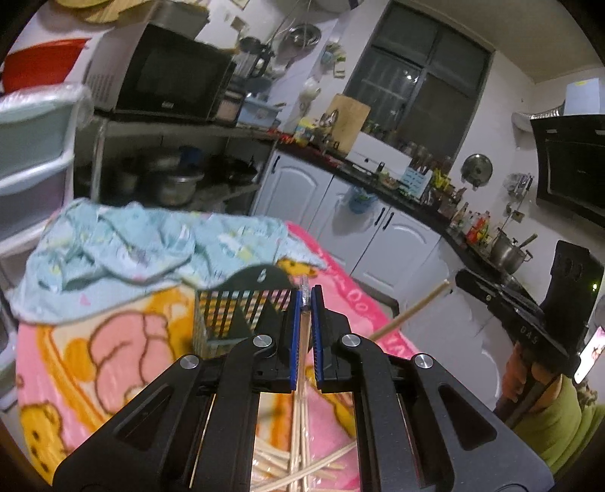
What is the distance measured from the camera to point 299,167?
144.8 centimetres

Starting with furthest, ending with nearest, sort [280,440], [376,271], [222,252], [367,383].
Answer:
[376,271], [222,252], [280,440], [367,383]

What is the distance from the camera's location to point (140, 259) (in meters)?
0.356

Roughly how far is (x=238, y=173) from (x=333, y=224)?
0.686 meters

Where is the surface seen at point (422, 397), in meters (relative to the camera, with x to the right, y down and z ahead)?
(0.036, 0.046, 0.051)

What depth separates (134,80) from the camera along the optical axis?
0.366 metres

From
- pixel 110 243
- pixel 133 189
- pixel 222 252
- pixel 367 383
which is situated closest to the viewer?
pixel 367 383

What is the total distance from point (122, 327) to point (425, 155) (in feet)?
6.973

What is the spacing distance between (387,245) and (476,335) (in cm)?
88.4

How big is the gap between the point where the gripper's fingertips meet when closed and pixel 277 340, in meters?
0.050

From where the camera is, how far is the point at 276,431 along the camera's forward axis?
23.8 centimetres

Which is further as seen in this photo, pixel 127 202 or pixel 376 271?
pixel 376 271

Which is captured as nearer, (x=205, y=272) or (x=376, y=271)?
(x=205, y=272)

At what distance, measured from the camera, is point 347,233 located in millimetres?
1516

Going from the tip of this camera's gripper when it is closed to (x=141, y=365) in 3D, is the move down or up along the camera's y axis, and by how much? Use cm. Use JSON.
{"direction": "down", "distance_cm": 13.7}

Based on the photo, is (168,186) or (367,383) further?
(168,186)

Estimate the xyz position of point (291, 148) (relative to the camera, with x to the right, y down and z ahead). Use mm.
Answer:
(-70, -594, 1409)

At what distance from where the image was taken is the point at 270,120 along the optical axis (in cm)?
129.1

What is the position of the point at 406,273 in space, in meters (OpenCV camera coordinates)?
(0.727, 0.220, 1.505)

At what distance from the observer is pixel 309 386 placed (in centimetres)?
32.6

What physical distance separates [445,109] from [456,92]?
248 mm

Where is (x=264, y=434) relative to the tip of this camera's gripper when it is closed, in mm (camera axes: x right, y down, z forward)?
(-50, 222, 98)

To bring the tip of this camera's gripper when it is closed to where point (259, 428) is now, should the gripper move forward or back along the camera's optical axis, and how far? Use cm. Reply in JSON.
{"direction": "forward", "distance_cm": 10.4}

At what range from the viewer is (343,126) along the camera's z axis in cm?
174.5

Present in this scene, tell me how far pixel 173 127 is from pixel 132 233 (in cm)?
39.9

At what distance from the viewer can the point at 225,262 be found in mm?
466

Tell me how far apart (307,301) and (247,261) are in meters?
0.416
